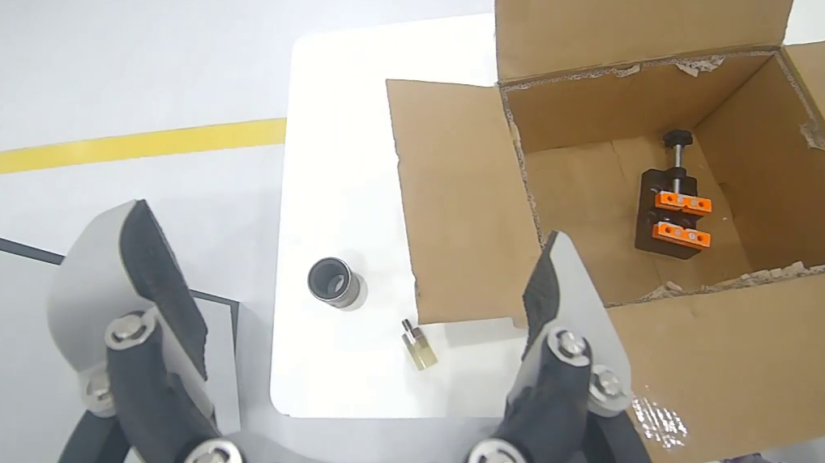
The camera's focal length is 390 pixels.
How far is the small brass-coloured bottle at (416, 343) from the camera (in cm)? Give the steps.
Actual size ≈ 6.2 cm
Endpoints: (405, 320), (428, 367)
Size in pixels = √((428 − 405)² + (367 − 320)²) = 52 px
Depth = focal length × actual size / size in pixels = 390 × 6.2 / 52 = 46.5 cm
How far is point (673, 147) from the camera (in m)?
0.49
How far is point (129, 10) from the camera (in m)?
1.61
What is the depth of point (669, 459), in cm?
24.9
